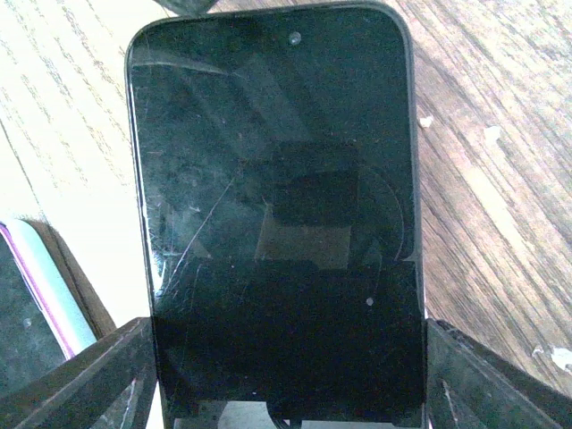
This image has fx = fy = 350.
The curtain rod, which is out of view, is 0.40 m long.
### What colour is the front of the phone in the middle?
Black

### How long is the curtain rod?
0.40 m

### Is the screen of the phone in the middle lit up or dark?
Dark

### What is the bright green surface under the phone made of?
It isn't green; it's brownish, wood-look

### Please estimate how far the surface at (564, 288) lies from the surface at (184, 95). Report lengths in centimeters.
13.1 centimetres

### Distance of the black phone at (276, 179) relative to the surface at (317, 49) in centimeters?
3.3 centimetres

